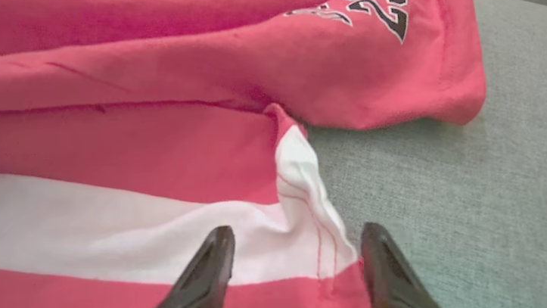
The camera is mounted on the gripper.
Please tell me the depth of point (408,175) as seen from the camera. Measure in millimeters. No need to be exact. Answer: Roughly 154 mm
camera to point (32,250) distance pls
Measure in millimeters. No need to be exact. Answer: Roughly 134 mm
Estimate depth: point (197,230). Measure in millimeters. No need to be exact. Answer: Roughly 133 mm
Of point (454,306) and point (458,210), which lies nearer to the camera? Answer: Point (454,306)
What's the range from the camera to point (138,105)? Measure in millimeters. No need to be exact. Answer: Roughly 159 mm
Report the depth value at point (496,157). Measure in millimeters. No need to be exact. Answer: Roughly 163 mm
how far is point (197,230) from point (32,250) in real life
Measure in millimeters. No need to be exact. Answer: Roughly 61 mm
